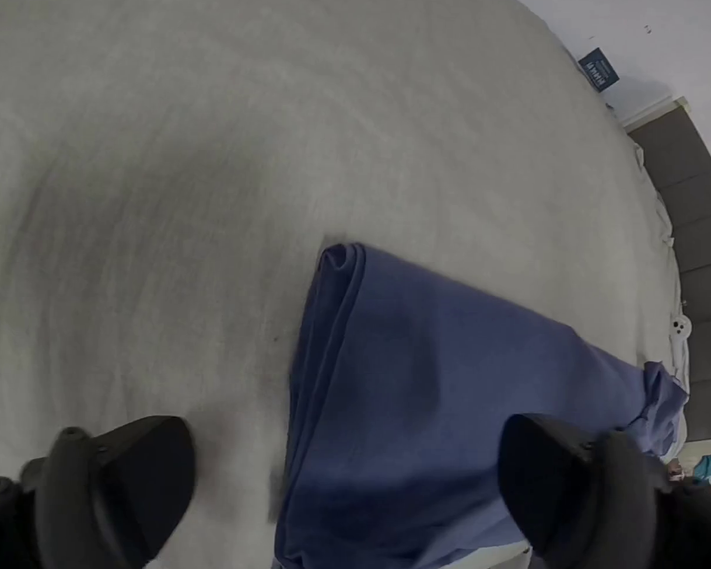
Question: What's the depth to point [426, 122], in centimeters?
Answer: It's roughly 19.1 centimeters from the lens.

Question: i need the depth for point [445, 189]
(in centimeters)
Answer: Approximately 18.6 centimeters.

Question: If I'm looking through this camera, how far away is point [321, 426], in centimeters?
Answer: The camera is 11.3 centimeters from point [321, 426].

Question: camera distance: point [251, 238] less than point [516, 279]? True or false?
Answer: True

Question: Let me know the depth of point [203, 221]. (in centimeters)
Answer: Depth: 10.9 centimeters.

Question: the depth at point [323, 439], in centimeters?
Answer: 11.2 centimeters.

